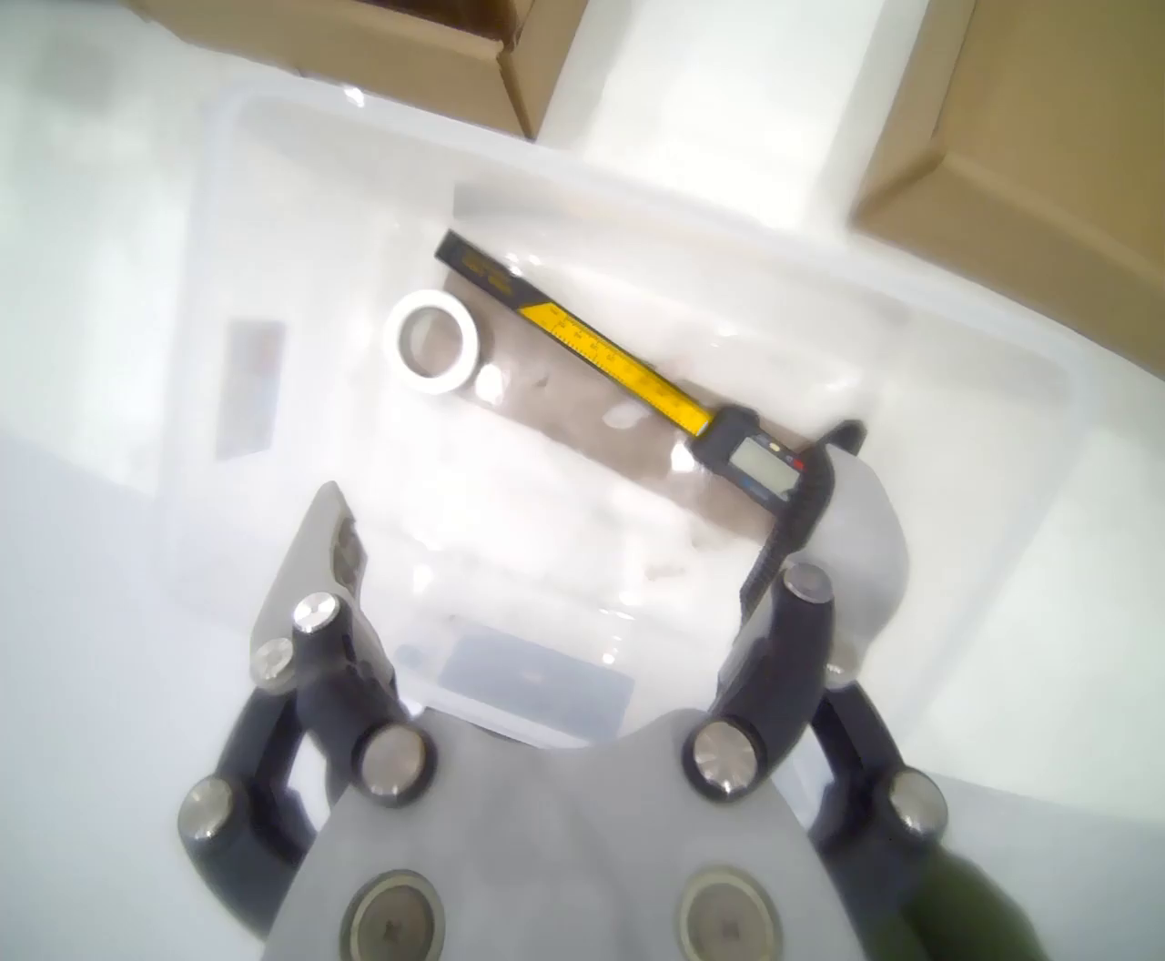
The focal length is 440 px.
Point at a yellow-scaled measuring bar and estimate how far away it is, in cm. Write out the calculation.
Position in the image: (459, 255)
Endpoints: (441, 242), (706, 425)
Size in pixels = sqrt((706 - 441)**2 + (425 - 242)**2) = 322 px
True size ~ 16.1 cm
Distance = focal length * true size / size in pixels = 440 * 16.1 / 322 = 22.0 cm
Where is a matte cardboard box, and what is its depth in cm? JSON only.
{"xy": [1017, 165], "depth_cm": 19.0}
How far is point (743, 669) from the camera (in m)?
0.072
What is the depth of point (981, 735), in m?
0.253
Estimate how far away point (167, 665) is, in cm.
30.2
